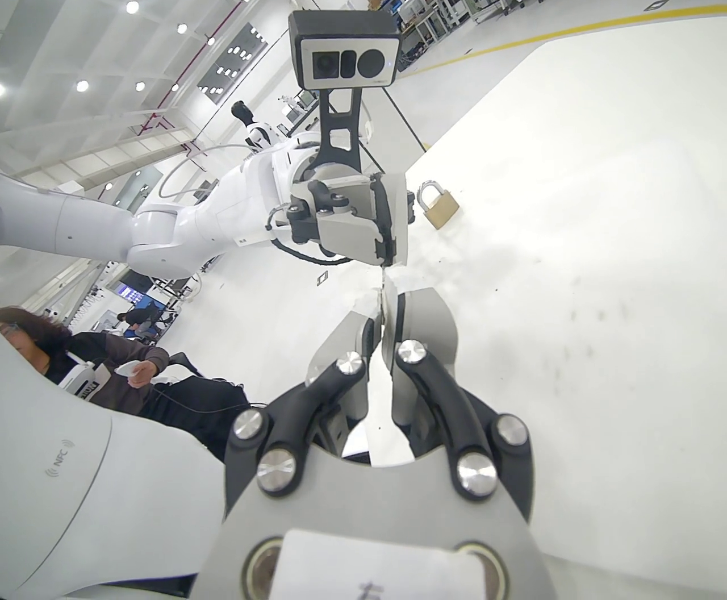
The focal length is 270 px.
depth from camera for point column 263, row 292 11.2 ft.
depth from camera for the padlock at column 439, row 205 1.2 ft.
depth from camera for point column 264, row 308 10.2 ft.
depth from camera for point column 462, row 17 15.9 ft.
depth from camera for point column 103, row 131 15.3 ft.
